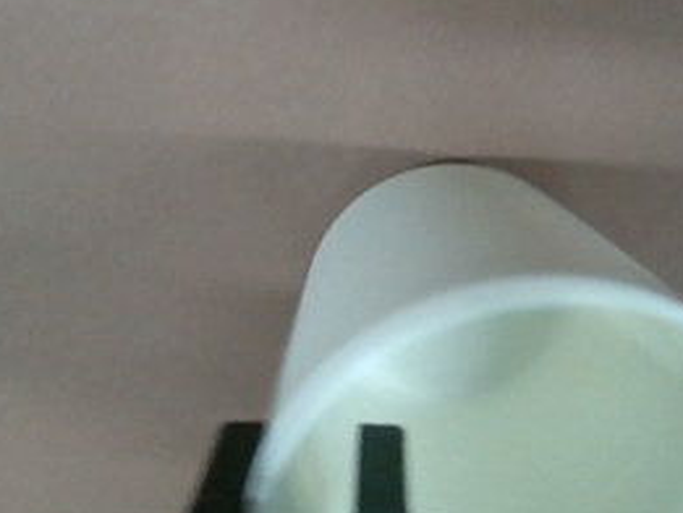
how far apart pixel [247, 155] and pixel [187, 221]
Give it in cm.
The distance from pixel [247, 155] to pixel [187, 221] is 2.0 centimetres.
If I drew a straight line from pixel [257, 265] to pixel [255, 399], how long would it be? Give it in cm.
As the crow flies, pixel [257, 265] to pixel [255, 399] is 3.2 centimetres.
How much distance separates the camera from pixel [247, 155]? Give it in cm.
The depth of pixel [247, 155] is 20.9 centimetres.
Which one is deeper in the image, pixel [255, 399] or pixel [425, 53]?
Comparing pixel [425, 53] with pixel [255, 399], the object at greater depth is pixel [255, 399].
